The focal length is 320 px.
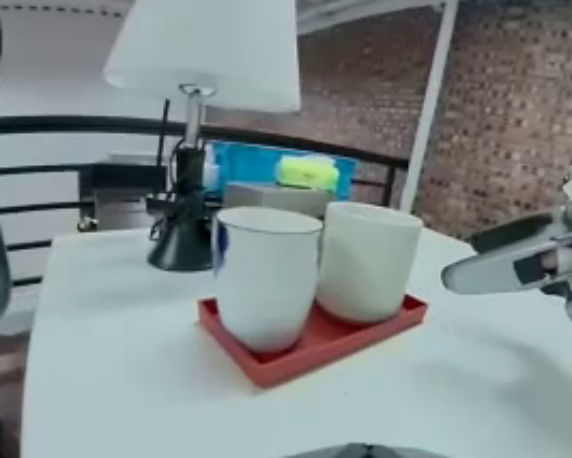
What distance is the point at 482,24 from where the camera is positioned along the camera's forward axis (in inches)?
81.51

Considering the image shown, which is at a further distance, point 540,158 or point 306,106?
point 306,106

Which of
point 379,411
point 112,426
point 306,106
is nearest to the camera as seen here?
point 112,426

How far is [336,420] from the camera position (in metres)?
0.171

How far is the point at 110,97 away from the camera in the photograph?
436.4cm

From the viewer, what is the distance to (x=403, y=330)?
28.0cm

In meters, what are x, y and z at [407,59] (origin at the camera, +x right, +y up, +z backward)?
(1.024, 1.590, -2.734)

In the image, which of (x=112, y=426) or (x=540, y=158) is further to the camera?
(x=540, y=158)

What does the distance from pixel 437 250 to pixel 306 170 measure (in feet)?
1.140

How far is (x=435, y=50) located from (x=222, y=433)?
10.230 ft

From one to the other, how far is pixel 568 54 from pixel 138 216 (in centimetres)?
252.1

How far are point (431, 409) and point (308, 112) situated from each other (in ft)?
13.538

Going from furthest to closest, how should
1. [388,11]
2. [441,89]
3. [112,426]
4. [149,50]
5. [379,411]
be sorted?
[388,11] > [441,89] > [149,50] > [379,411] > [112,426]

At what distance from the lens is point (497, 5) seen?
1.951 m

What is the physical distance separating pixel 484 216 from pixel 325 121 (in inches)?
86.82

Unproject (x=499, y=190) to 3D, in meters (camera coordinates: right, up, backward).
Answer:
(1.484, 0.328, -1.998)

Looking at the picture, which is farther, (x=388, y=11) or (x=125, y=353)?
(x=388, y=11)

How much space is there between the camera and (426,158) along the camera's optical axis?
99.73 inches

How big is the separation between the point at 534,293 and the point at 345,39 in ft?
12.355

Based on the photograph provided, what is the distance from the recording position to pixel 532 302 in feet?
1.260

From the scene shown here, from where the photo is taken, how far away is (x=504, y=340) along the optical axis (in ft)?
0.886

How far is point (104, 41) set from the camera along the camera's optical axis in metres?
4.101

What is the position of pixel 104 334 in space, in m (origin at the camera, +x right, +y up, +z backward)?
(-0.146, -0.077, -0.242)
